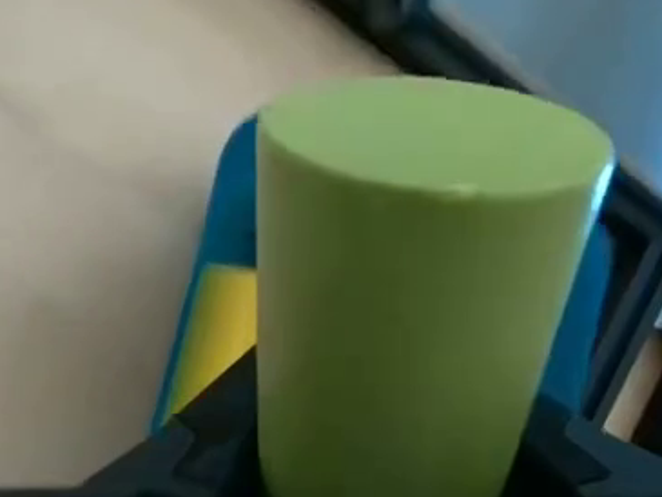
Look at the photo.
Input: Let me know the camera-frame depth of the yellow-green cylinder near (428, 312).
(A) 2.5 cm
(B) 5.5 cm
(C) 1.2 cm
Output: B
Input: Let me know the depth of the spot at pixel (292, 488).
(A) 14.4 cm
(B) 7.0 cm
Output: B
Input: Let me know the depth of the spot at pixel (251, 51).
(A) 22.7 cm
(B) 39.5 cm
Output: A
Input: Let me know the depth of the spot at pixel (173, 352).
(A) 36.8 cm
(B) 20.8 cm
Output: B
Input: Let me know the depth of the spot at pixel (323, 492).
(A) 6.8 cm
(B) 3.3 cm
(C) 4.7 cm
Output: A
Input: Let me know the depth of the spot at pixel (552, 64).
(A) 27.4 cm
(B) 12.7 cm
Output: A
